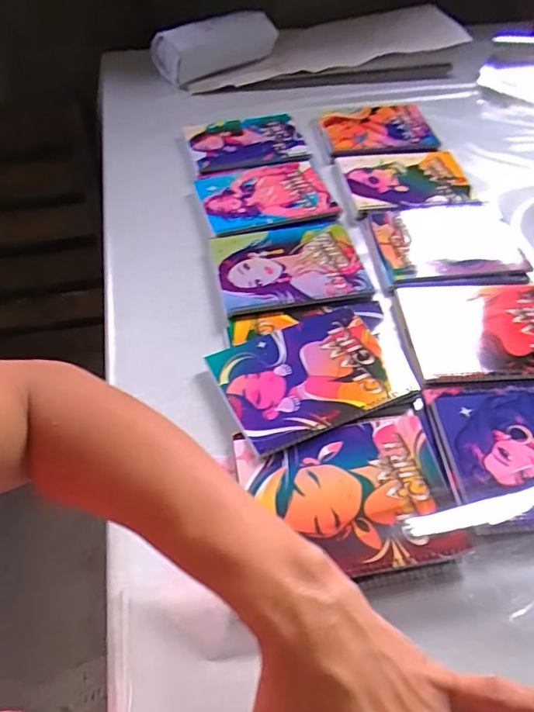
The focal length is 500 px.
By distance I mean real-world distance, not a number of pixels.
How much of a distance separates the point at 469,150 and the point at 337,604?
34.70 inches

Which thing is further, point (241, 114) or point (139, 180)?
point (241, 114)

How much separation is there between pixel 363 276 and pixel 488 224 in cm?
25.2

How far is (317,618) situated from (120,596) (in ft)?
0.93

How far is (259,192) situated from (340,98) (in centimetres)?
32.5

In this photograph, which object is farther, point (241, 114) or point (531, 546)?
point (241, 114)

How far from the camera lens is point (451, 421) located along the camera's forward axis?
1.762ft

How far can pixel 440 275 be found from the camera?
2.193 feet

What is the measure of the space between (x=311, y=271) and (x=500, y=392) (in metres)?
0.27

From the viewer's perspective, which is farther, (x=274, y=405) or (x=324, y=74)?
(x=324, y=74)

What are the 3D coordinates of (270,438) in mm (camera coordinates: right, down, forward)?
(4, 84, 513)

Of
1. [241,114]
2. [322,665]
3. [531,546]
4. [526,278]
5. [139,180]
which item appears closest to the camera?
[322,665]

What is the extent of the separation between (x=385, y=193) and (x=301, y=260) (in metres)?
0.20

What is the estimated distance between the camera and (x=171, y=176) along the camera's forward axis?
81.1cm

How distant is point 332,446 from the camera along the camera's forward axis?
1.684 ft

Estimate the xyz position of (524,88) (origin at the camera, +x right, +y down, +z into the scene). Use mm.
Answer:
(540, -563, 1060)

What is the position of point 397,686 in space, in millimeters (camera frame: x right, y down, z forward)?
(55, 140, 213)

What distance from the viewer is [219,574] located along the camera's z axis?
0.757 feet

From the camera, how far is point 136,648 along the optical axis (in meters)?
0.41

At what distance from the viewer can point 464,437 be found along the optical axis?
52.3 centimetres

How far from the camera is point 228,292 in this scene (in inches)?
25.49

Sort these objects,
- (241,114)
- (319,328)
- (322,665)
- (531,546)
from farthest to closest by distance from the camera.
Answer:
(241,114), (319,328), (531,546), (322,665)

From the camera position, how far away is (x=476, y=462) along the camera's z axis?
50.6cm
